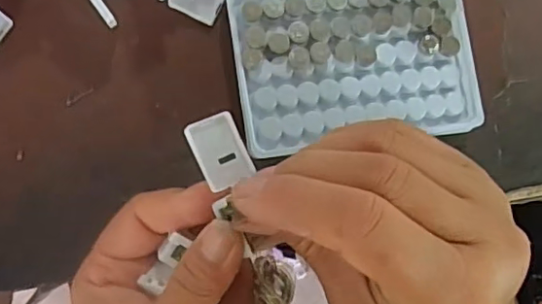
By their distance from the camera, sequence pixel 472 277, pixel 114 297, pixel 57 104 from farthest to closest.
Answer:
pixel 57 104 > pixel 114 297 > pixel 472 277

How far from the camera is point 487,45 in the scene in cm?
35.0

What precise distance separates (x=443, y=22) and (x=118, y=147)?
0.623 ft

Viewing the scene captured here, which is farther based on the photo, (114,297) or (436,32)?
(436,32)

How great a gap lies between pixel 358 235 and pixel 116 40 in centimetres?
20.3

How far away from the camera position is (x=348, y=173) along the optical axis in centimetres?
18.1

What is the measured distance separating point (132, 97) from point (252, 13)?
0.257 feet

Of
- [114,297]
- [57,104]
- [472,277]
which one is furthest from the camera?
[57,104]

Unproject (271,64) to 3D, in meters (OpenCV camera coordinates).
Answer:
(0.001, -0.046, 0.311)

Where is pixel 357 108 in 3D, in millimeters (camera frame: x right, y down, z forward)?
(47, -23, 316)

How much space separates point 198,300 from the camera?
0.702ft

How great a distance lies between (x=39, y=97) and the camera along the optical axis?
30.9cm

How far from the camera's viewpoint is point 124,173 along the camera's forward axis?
307 mm

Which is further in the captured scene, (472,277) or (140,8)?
(140,8)

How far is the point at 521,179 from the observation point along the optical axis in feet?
1.103

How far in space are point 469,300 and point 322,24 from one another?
18.5cm

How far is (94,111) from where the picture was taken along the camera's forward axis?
12.27 inches

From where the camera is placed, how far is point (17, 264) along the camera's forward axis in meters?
0.294

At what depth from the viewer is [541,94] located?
345mm

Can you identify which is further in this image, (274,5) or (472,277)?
(274,5)

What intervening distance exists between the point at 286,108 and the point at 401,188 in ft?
0.462

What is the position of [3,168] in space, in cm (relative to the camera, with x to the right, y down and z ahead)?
(-13.9, 0.9, 30.3)

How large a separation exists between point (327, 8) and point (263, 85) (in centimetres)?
5.5
